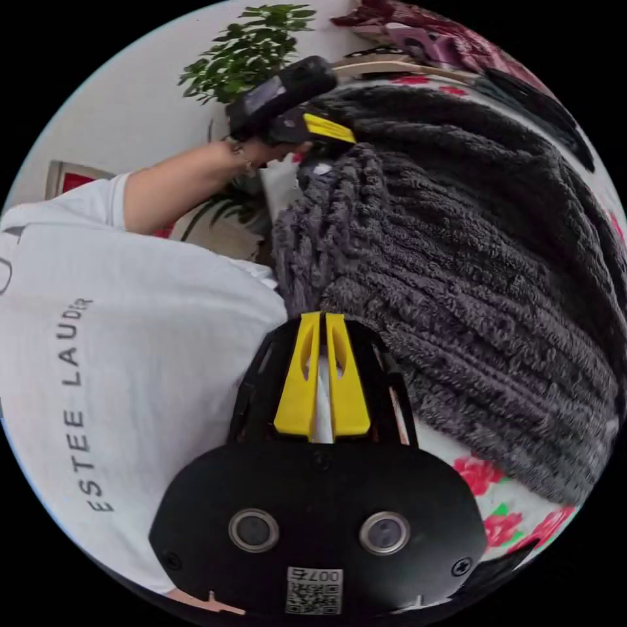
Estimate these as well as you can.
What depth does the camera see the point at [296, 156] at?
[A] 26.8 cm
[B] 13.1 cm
A
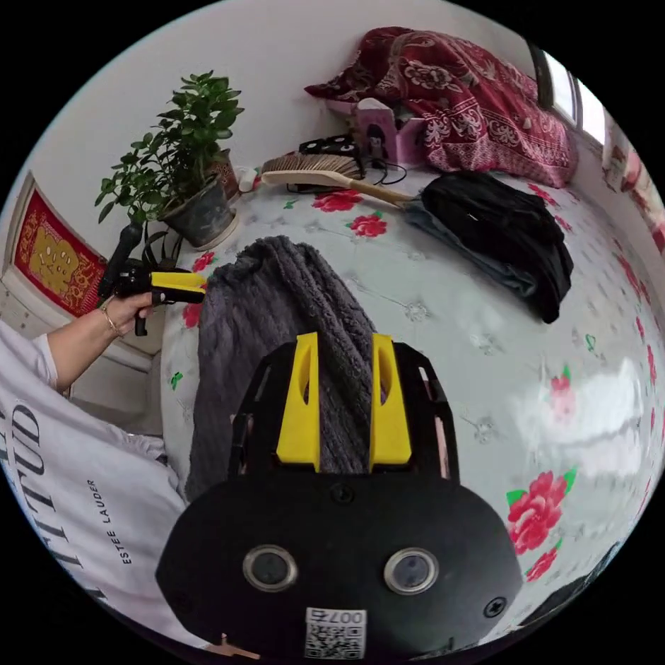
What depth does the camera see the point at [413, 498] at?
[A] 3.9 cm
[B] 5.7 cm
A
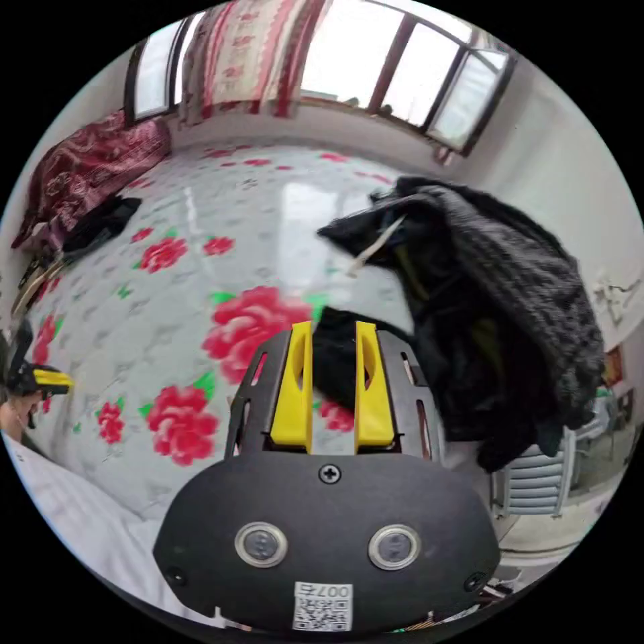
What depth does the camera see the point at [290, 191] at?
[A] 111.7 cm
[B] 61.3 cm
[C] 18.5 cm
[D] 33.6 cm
B
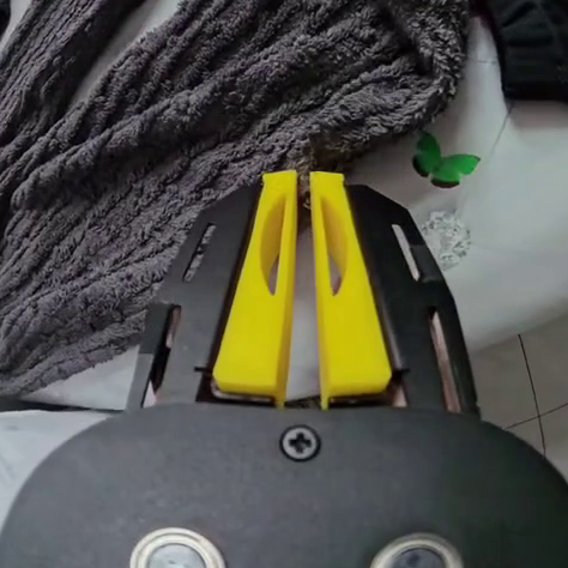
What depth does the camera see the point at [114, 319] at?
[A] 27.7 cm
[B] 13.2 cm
A
